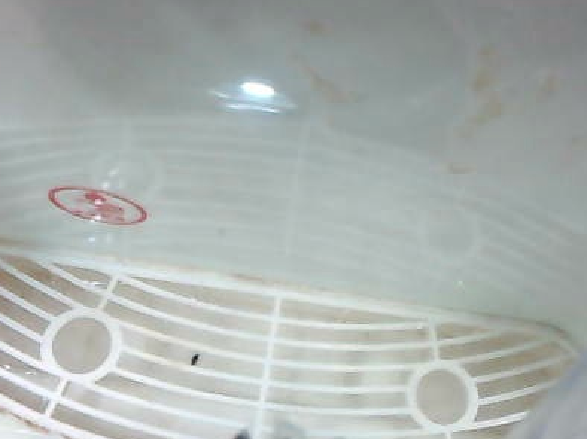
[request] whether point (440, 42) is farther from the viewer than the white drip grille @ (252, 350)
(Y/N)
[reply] N
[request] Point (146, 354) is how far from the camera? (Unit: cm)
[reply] Roughly 22 cm.
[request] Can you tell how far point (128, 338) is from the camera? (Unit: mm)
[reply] That's 225 mm.
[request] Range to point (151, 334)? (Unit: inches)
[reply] 9 in, roughly.
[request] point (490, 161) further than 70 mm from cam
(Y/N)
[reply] Y
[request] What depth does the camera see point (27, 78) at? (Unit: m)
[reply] Maybe 0.12 m.
